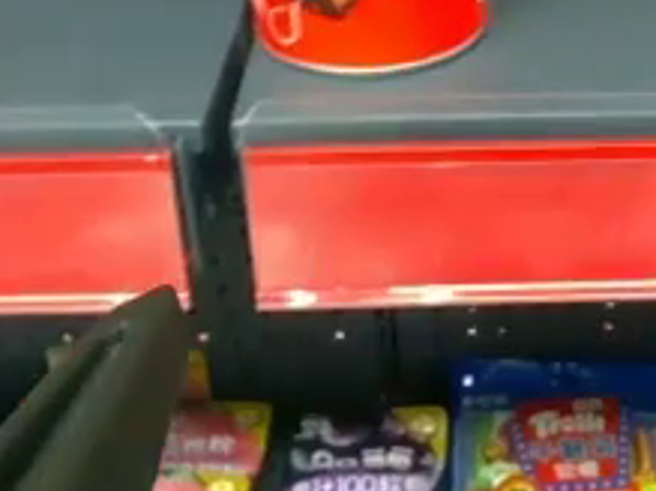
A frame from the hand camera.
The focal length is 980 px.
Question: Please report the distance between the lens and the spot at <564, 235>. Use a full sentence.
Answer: Along the camera's viewing axis, the spot at <564, 235> is 0.244 m out.

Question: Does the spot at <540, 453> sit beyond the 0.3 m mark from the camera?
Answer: yes

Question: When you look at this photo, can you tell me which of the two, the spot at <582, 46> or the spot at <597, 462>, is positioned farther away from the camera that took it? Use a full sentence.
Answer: Of the spot at <582, 46> and the spot at <597, 462>, the camera is farther from the spot at <597, 462>.

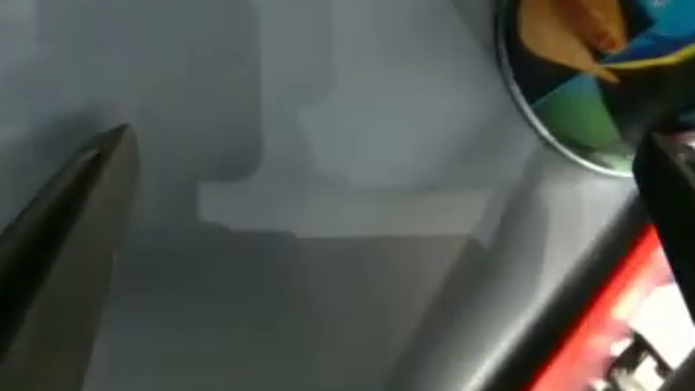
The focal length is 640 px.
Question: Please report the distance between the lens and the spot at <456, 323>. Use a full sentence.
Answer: Along the camera's viewing axis, the spot at <456, 323> is 0.143 m out.

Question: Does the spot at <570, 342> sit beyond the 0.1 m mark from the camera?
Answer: yes

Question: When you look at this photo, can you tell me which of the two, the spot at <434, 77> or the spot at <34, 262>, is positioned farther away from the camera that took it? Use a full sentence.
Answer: Of the spot at <434, 77> and the spot at <34, 262>, the camera is farther from the spot at <434, 77>.

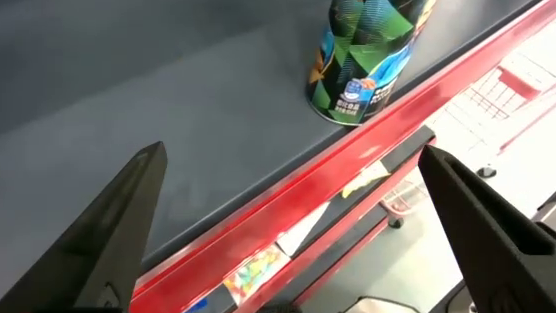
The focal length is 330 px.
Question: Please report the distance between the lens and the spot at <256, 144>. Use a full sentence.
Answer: Along the camera's viewing axis, the spot at <256, 144> is 0.238 m out.

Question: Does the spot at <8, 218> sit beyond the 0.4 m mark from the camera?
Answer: no

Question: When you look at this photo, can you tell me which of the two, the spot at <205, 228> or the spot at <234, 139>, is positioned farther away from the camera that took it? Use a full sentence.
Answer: Of the spot at <205, 228> and the spot at <234, 139>, the camera is farther from the spot at <234, 139>.

